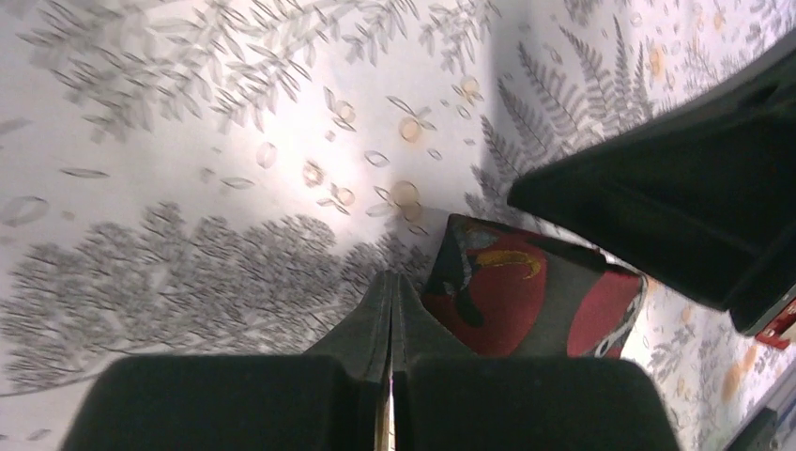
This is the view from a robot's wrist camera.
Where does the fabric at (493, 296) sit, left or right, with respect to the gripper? right
